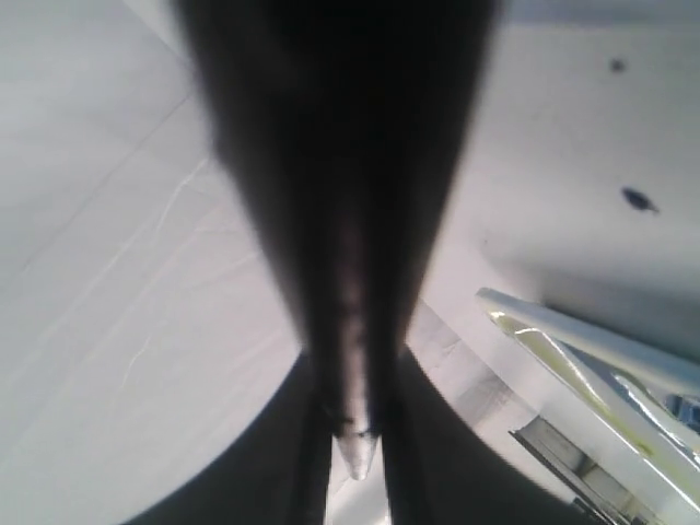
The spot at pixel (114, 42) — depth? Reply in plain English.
About 428 millimetres from the camera.
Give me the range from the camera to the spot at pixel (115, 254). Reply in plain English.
505 millimetres, roughly.
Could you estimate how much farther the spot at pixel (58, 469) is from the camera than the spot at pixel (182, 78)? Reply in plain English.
Estimated 100 millimetres.
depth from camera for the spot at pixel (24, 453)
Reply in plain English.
539 millimetres, roughly.
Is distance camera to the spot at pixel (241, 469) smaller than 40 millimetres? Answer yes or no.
no
